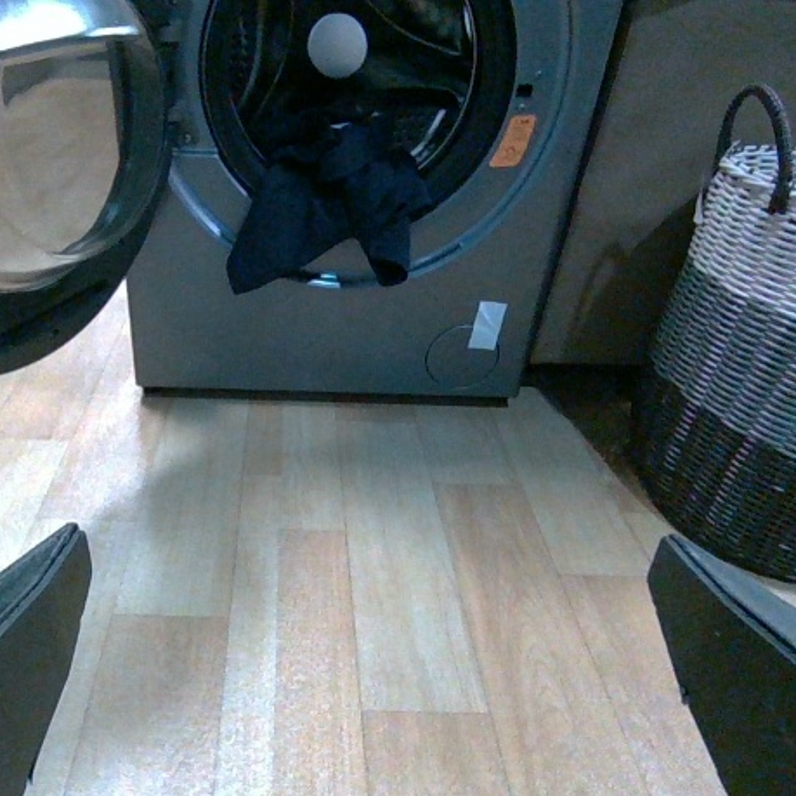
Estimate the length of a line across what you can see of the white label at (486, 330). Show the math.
True span ≈ 7.8 cm
Edge pixels: (481, 350), (494, 303)
Apparent span = √((494 - 481)² + (350 - 303)²) = 49 px
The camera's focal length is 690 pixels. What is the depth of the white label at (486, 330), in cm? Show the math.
Distance = focal length · true span / apparent span = 690 · 7.8 / 49 = 109.8 cm
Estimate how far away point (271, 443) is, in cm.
104.5
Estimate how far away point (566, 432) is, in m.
1.124
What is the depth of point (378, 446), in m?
1.060
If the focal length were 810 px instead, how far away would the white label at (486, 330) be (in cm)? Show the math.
Distance = focal length · true span / apparent span = 810 · 7.8 / 49 = 128.9 cm
